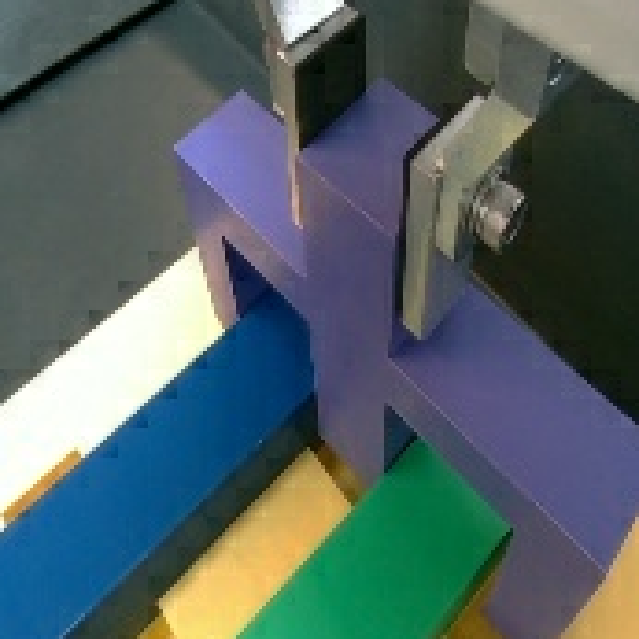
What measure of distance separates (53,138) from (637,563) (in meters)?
0.396

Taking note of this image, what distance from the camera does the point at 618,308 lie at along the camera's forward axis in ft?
0.873

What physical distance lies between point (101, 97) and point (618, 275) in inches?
13.81

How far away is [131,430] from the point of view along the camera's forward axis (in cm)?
20.3

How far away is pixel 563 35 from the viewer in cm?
7.2

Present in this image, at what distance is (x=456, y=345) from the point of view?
152 mm

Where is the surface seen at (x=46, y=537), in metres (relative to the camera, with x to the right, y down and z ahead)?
(-0.089, 0.053, 0.187)

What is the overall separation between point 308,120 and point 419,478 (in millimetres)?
96

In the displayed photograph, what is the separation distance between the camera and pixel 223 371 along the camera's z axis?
211mm

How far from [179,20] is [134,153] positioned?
0.114 m

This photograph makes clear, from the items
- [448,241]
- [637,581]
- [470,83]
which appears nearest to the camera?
[448,241]

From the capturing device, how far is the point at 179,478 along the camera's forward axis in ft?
0.635

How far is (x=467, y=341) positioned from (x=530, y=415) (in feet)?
0.073

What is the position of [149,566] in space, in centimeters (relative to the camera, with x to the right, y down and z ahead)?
(-5.6, 6.1, 18.8)

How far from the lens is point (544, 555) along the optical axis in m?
0.139

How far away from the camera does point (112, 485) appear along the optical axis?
19.4 centimetres

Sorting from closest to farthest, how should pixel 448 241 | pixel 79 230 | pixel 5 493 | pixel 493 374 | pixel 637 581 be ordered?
1. pixel 448 241
2. pixel 493 374
3. pixel 637 581
4. pixel 5 493
5. pixel 79 230

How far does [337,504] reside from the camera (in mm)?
214

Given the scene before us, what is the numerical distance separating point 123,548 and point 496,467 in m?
0.119

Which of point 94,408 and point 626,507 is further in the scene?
point 94,408

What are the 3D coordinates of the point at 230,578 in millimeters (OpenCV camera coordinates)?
(-32, 70, 203)

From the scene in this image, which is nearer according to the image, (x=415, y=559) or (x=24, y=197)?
(x=415, y=559)
